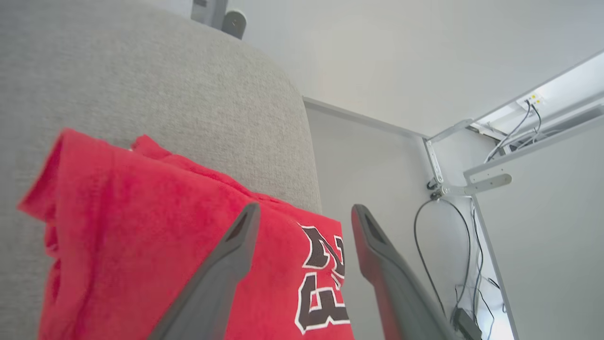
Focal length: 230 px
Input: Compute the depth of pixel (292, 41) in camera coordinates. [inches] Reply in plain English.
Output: From the viewpoint of this photo, pixel (292, 41) is 22 in away.
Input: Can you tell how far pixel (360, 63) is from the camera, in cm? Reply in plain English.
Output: The z-distance from the camera to pixel (360, 63) is 61 cm.
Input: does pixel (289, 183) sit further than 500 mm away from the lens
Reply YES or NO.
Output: NO
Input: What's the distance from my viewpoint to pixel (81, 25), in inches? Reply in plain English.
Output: In this image, the depth of pixel (81, 25) is roughly 8 in.
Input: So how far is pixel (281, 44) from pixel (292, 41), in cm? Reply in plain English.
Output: The 3D distance between pixel (281, 44) and pixel (292, 41) comes to 3 cm.
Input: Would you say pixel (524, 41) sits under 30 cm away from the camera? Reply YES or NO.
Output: NO
